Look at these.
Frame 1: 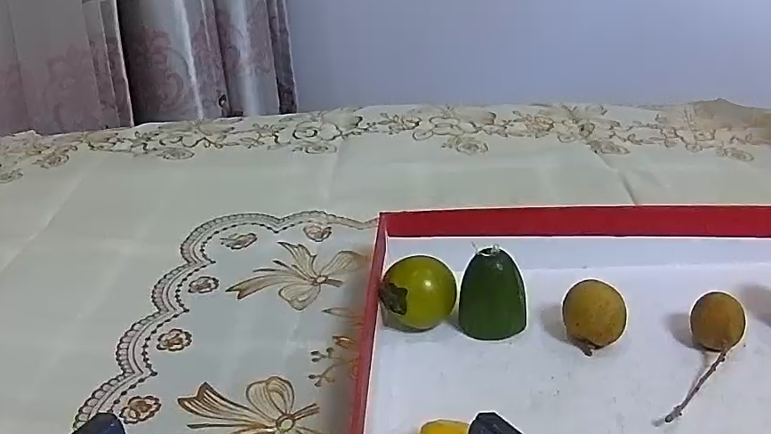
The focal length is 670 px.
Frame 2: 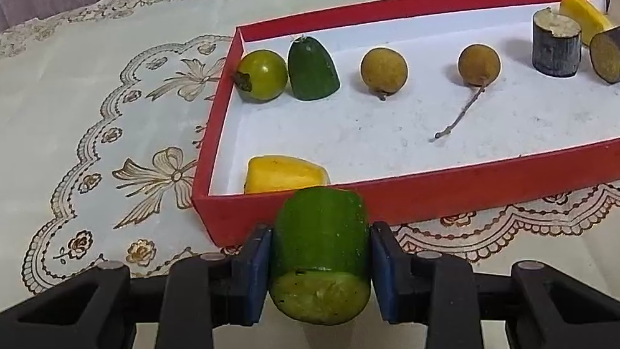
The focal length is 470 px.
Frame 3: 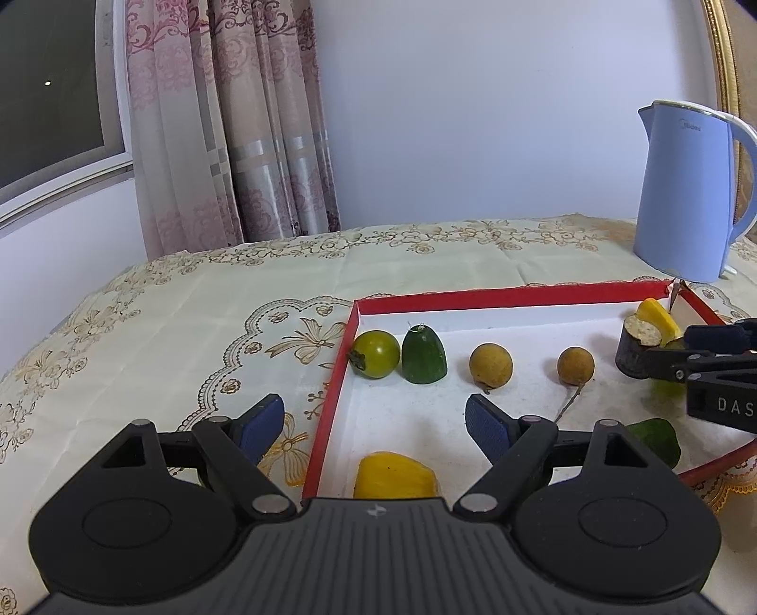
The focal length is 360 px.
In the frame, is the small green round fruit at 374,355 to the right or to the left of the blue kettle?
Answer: Left
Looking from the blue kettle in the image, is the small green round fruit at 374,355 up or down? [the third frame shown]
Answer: Down
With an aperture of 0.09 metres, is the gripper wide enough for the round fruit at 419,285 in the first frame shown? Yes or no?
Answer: Yes
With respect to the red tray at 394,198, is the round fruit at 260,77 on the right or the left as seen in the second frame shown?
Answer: Left
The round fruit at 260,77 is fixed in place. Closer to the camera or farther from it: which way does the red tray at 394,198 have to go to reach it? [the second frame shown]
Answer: Farther
